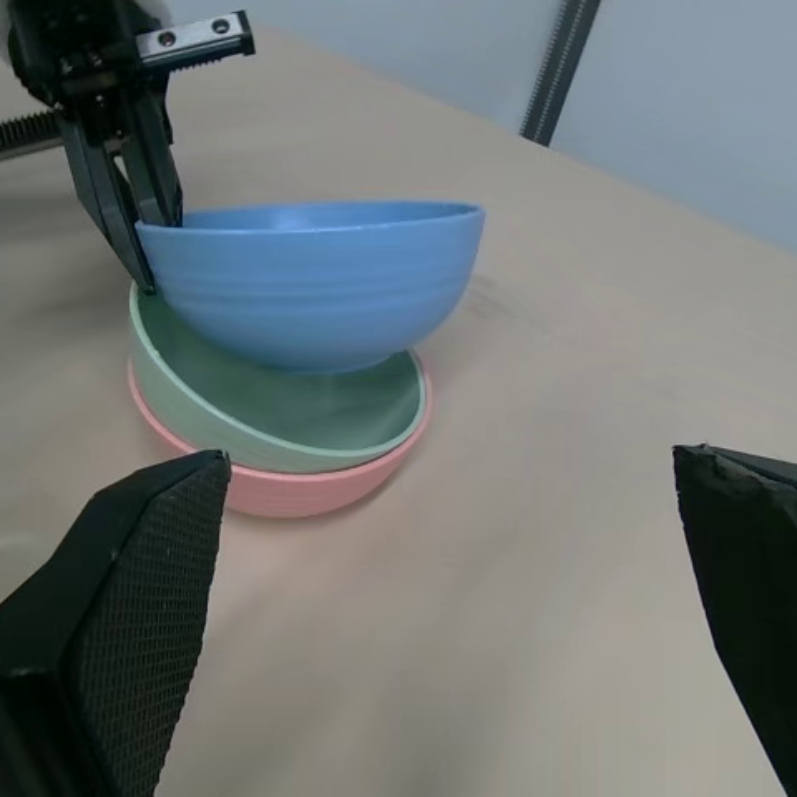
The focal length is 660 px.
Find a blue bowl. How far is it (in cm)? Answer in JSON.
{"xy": [309, 289], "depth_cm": 22.4}
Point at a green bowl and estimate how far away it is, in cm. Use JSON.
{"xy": [324, 427], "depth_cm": 31.1}
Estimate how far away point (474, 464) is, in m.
0.337
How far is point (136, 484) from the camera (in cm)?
8.2
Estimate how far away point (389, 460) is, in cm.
26.9
